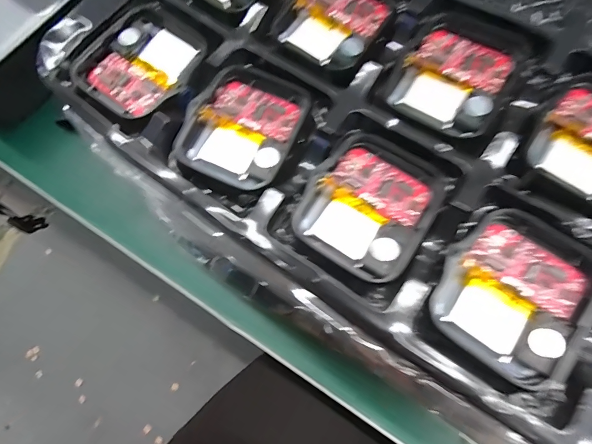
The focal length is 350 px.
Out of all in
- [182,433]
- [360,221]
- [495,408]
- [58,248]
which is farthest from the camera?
[58,248]

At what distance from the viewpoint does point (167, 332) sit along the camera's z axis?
99.9 cm

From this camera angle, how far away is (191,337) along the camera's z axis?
3.302ft

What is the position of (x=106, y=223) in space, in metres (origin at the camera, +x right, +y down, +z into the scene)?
(-0.257, 0.003, 0.475)

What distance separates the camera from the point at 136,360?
0.977 metres

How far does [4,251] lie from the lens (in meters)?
0.931

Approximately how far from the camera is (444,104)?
0.398ft

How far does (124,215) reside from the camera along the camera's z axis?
482mm

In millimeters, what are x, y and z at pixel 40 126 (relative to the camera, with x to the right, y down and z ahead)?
(-222, -83, 303)

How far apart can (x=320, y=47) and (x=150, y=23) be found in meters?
0.069

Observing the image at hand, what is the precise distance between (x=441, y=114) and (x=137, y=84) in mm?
110

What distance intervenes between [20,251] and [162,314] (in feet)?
1.322

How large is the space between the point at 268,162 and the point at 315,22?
6.2 centimetres

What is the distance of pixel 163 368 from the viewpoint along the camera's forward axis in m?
0.980

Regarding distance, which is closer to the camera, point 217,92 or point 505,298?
point 505,298

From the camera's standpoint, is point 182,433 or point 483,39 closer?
point 483,39

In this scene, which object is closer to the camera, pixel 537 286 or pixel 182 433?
pixel 537 286

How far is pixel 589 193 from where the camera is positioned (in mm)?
107

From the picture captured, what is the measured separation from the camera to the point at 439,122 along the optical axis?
4.71 inches

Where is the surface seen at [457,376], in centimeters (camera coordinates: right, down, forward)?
(4.2, 4.0, 9.1)

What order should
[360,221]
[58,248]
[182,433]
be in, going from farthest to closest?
[58,248], [182,433], [360,221]

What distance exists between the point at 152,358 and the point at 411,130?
3.468ft

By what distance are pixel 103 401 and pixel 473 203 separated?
1.110 m
